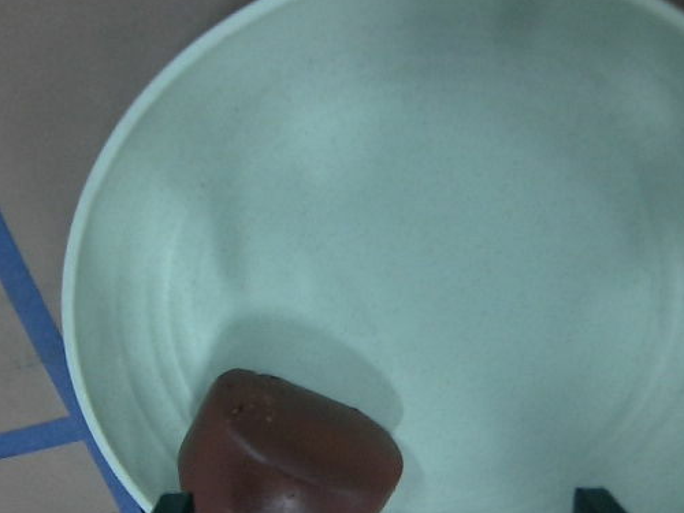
depth to point (23, 274) - 18.9 cm
point (681, 464) z distance from camera - 19.1 cm
depth to point (196, 160) - 16.6 cm
less depth (point (333, 241) vs point (411, 34)) - point (411, 34)
